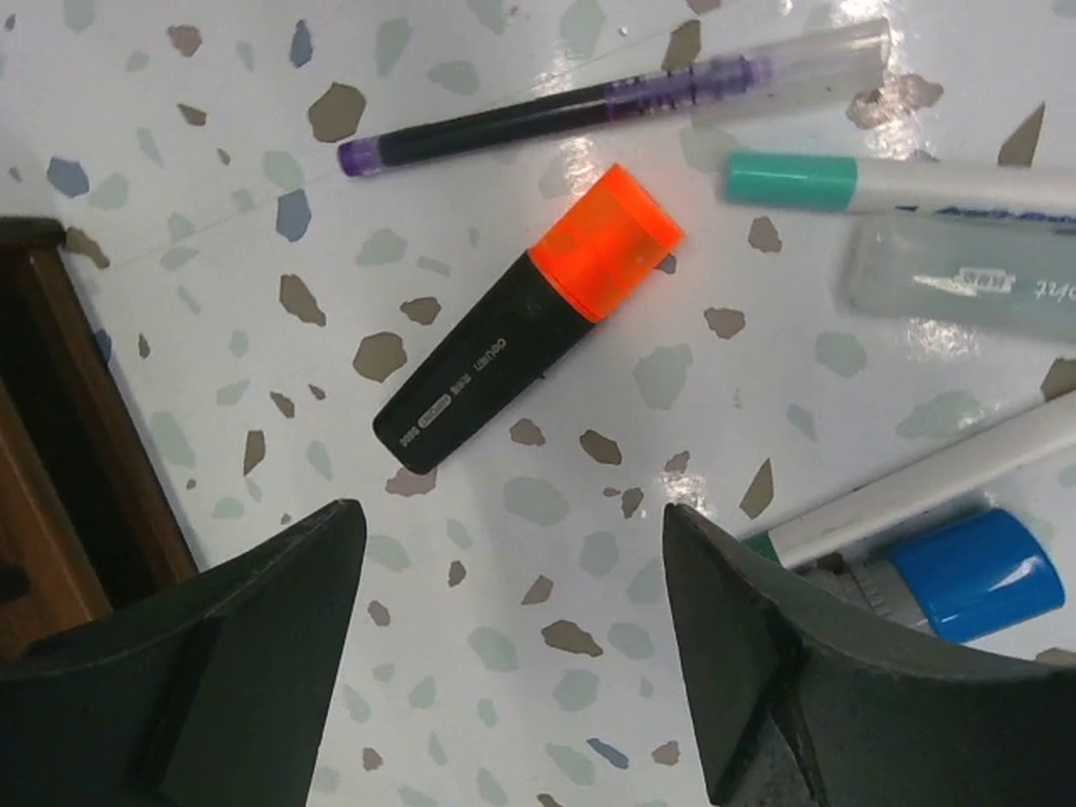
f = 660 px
Measure the width of the orange cap from the image.
[1] 2.5 in
[2] 0.3 in
[3] 0.7 in
[4] 1.3 in

4

Measure the width of the orange-capped black marker seen at x=569, y=281 from the image.

1.0 in

camera to the orange-capped black marker seen at x=569, y=281 distance pls
[1] 6.7 in
[2] 58.2 in
[3] 28.3 in
[4] 13.7 in

1

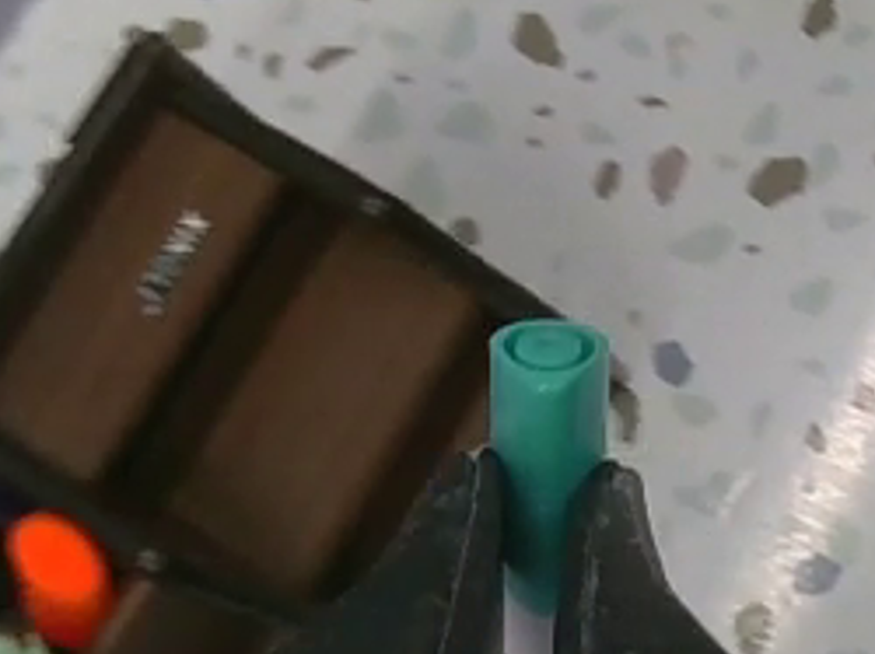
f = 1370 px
camera to the organiser seen at x=218, y=358 distance pls
[1] 1.8 in
[2] 14.6 in
[3] 7.2 in
[4] 3.6 in

2

